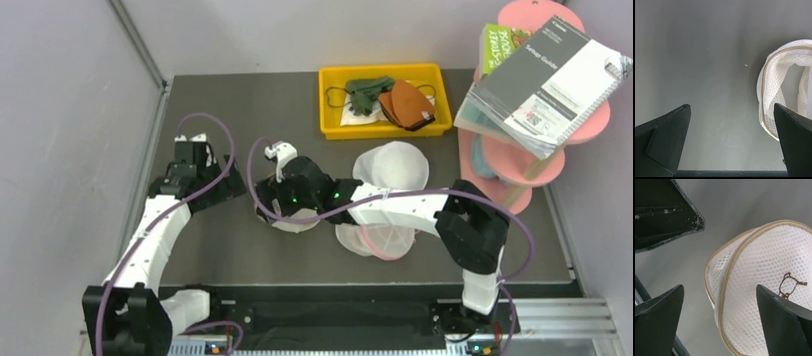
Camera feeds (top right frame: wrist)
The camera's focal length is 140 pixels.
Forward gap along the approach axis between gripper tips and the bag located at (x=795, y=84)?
105 millimeters
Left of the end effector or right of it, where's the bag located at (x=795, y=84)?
right
